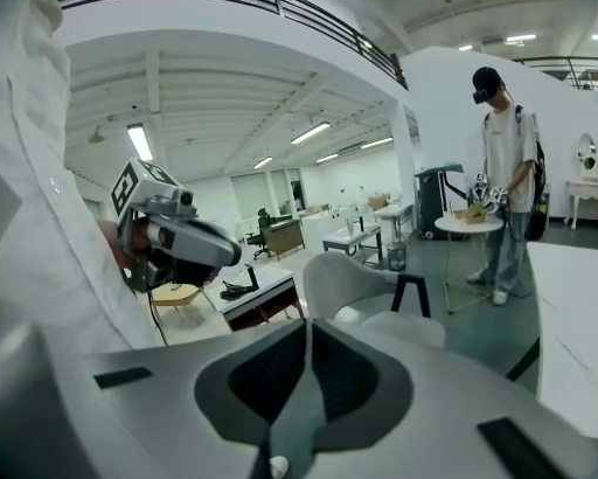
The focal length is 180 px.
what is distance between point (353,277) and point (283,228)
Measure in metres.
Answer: 3.21 m.
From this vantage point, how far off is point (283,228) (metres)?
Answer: 3.90 m.
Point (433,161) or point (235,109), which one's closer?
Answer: Point (235,109).
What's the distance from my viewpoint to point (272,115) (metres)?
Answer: 2.73 m.
